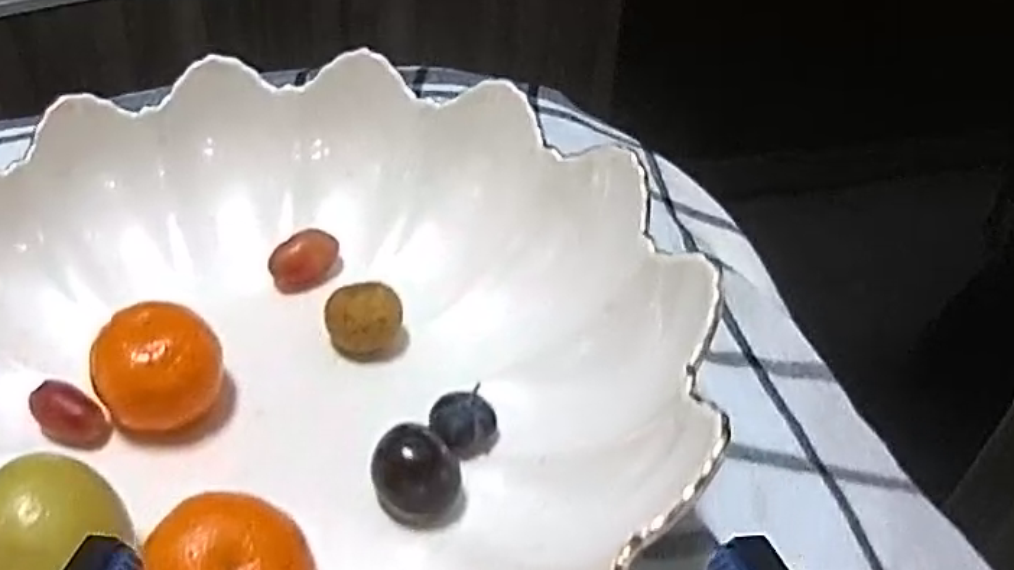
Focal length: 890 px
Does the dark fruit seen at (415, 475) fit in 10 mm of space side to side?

No

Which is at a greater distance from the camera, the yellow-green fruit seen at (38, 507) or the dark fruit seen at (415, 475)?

dark fruit

